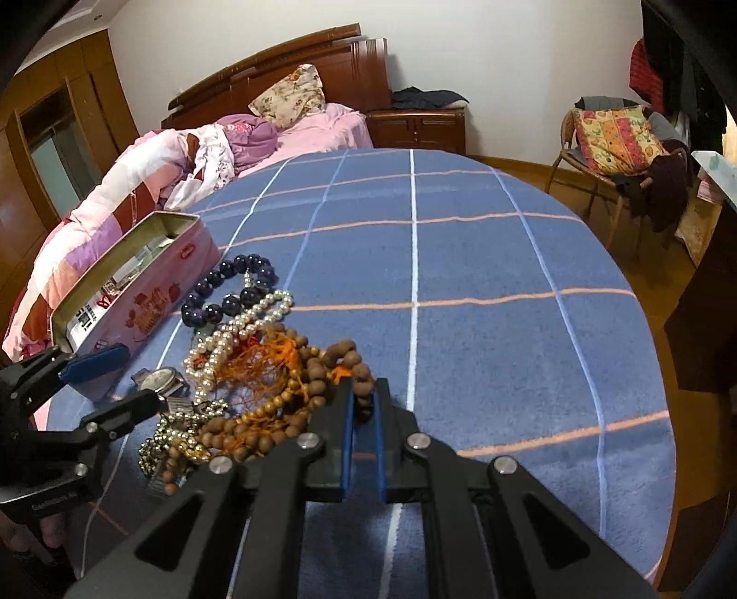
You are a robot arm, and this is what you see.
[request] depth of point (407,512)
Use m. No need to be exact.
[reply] 0.09 meters.
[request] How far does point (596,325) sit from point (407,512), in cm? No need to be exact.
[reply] The distance is about 14 centimeters.
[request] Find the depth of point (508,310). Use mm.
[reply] About 147 millimeters.
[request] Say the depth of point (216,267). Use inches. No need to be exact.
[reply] It's roughly 10 inches from the lens.
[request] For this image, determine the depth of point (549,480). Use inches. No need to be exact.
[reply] I'd say 3 inches.
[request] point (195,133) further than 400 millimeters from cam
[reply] yes
